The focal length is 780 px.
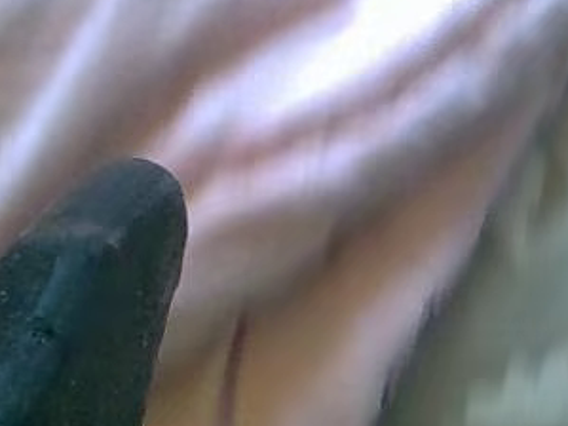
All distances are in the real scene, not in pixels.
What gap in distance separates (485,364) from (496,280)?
28 mm

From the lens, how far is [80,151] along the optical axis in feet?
0.636

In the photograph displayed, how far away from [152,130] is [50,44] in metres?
0.031

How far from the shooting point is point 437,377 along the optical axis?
25.0cm

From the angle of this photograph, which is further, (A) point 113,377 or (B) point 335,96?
(B) point 335,96

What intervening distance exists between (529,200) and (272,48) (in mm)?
98

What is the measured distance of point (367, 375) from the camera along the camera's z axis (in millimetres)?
224

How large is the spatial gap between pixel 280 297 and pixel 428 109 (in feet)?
0.226

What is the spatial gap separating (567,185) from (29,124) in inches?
6.19

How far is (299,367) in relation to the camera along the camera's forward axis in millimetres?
223

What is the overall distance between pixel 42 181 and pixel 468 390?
0.479 feet

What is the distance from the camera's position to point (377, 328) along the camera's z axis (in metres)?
0.223

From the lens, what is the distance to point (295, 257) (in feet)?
0.708

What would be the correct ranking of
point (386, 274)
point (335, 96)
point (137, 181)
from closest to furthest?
point (137, 181), point (335, 96), point (386, 274)

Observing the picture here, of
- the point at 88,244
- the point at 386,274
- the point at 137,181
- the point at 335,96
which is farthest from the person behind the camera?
the point at 386,274

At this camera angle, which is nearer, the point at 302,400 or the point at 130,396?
the point at 130,396

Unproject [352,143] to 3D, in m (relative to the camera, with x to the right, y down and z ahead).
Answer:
(0.017, -0.018, 0.194)

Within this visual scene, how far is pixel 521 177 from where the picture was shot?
0.239 meters

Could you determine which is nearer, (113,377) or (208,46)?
(113,377)

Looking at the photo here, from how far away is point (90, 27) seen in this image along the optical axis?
183 millimetres

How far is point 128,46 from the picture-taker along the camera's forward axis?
18.7cm

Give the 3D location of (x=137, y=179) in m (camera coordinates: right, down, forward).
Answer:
(-0.018, -0.004, 0.097)

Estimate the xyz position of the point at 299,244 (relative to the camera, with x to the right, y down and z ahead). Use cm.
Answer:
(0.4, 0.8, 21.2)
